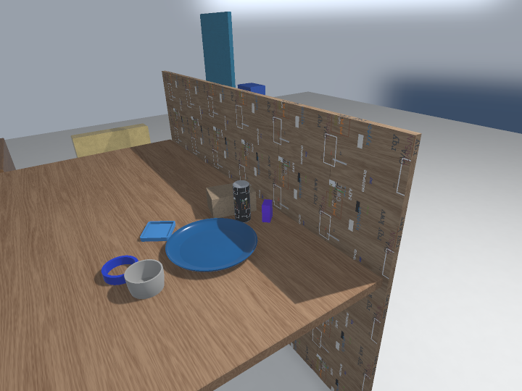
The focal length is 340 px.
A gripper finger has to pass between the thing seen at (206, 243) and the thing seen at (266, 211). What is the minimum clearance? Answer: about 7.1 cm
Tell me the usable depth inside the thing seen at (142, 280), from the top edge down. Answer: about 5.0 cm
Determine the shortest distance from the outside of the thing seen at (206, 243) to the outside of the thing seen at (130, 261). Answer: about 7.3 cm
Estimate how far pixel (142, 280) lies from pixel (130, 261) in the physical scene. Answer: about 8.6 cm
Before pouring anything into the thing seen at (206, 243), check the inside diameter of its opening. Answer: about 25.4 cm
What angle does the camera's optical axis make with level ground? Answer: about 27 deg
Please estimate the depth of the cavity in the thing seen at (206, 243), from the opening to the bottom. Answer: about 2.0 cm
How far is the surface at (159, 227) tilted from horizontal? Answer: about 1 deg
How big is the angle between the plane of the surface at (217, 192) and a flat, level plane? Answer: about 0 deg
